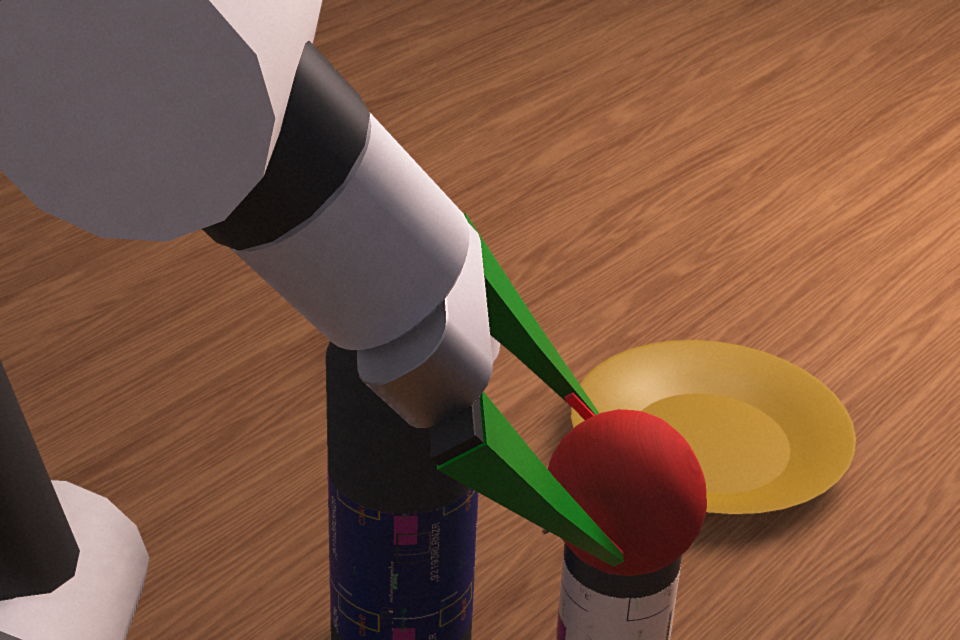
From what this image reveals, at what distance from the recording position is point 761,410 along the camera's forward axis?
125.8cm

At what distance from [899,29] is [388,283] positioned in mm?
1415

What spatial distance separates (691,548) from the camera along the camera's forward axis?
113.0 cm

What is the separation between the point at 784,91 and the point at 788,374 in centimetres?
54.9

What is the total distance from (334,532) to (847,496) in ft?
1.375

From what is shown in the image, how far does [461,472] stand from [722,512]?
536 mm

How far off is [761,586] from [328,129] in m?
0.633

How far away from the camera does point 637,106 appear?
1.692 metres

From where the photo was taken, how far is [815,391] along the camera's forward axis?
4.113ft

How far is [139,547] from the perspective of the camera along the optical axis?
0.845 metres

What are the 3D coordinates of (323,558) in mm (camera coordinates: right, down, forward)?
(-106, 161, 1108)

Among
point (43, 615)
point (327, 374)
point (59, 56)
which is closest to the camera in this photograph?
point (59, 56)

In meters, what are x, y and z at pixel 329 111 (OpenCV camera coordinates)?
(-0.052, -0.073, 0.571)

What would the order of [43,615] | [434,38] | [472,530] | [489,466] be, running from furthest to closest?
1. [434,38]
2. [472,530]
3. [43,615]
4. [489,466]

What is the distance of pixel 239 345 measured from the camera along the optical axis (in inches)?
51.62

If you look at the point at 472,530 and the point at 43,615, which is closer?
the point at 43,615

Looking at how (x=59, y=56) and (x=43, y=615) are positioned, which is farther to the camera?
(x=43, y=615)

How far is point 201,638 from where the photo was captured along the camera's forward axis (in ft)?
3.419

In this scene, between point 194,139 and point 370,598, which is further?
point 370,598

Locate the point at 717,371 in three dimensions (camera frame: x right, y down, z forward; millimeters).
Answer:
(186, 40, 1285)

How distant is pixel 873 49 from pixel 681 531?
123.4 cm

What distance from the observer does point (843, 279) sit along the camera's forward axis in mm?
1428

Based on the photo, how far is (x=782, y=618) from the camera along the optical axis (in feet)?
3.533
